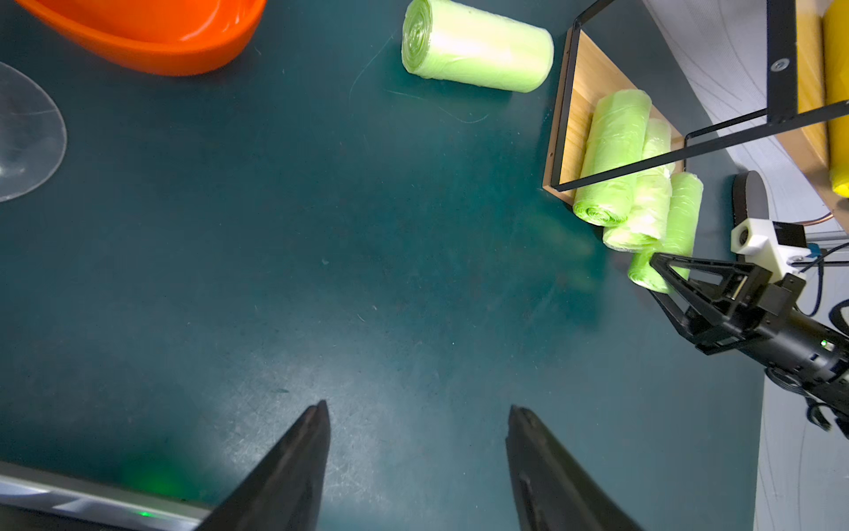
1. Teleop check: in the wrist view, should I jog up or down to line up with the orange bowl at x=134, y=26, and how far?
That's 5 inches up, gripper frame.
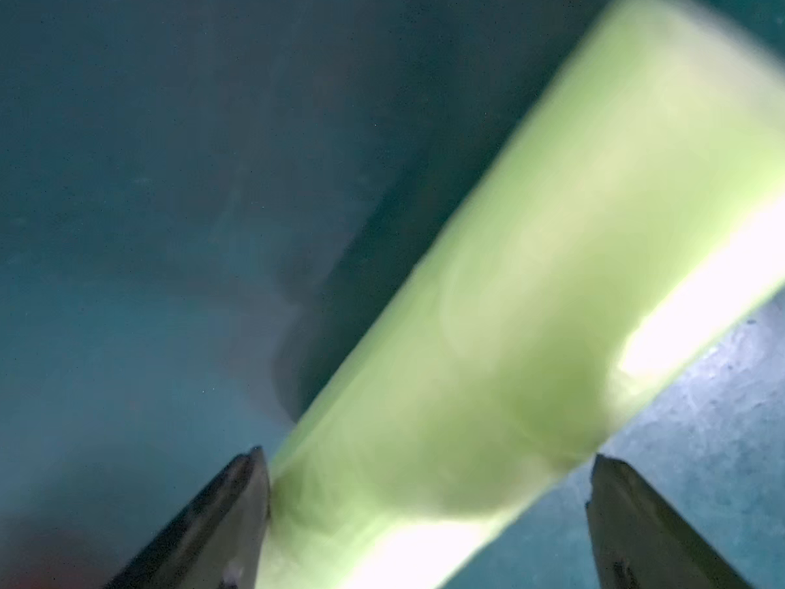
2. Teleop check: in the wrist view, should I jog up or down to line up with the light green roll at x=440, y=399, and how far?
That's 1 inch up, gripper frame.
